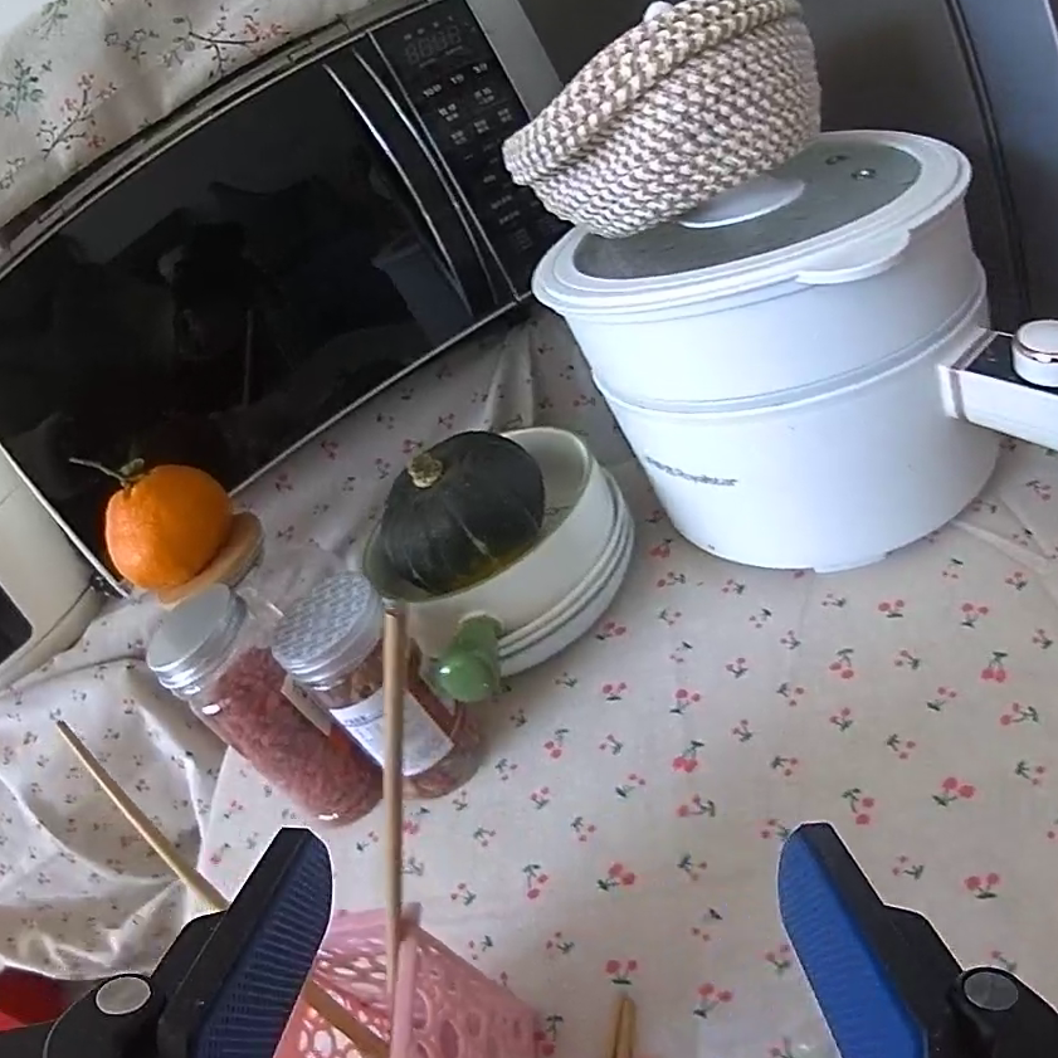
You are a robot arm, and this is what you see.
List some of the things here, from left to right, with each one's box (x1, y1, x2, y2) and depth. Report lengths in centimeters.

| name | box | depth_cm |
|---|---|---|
| orange pumpkin | [104, 464, 233, 591] | 40.4 |
| glass jar | [146, 582, 382, 825] | 33.5 |
| glass jar | [273, 572, 482, 799] | 33.8 |
| white bowl | [362, 428, 623, 657] | 40.3 |
| dark green pumpkin | [375, 430, 545, 596] | 40.8 |

